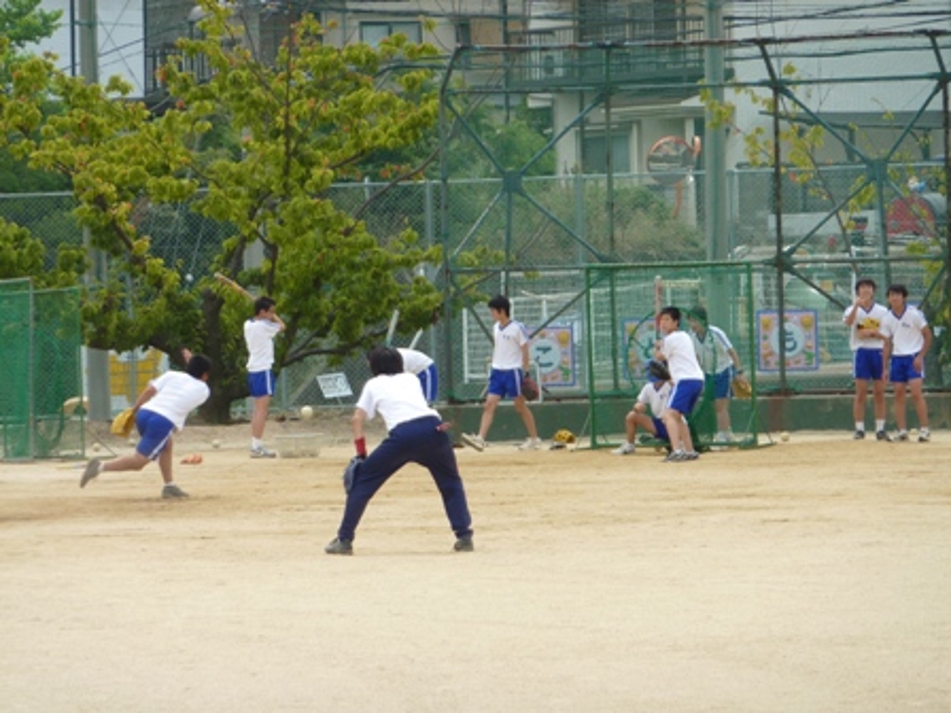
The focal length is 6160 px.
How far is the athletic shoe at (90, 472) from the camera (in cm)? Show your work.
Edge pixels: (95, 457), (83, 488)
True span across the view ~ 27.5 cm
Apparent span = sqrt((95 - 83)**2 + (488 - 457)**2) = 33 px
Depth = focal length * true span / apparent span = 6160 * 27.5 / 33 = 5133.3 cm
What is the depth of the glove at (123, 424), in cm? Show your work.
Edge pixels: (125, 409), (125, 437)
True span across the view ~ 23.6 cm
Apparent span = 437 - 409 = 28 px
Depth = focal length * true span / apparent span = 6160 * 23.6 / 28 = 5192.0 cm
